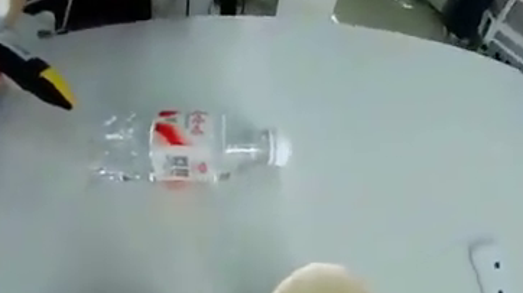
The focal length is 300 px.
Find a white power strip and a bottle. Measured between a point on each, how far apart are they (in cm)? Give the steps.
White power strip: pixel (487, 257), depth ≈ 25.2 cm
Bottle: pixel (172, 146), depth ≈ 23.1 cm
Gap across the image ≈ 33.7 cm
Depth gap = 25.2 - 23.1 = 2.1 cm
Total distance = sqrt(gap across the image^2 + depth gap^2) = sqrt(33.7^2 + 2.1^2) = 33.8 cm
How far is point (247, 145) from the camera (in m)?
0.250
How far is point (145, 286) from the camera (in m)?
0.216
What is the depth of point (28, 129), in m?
0.293
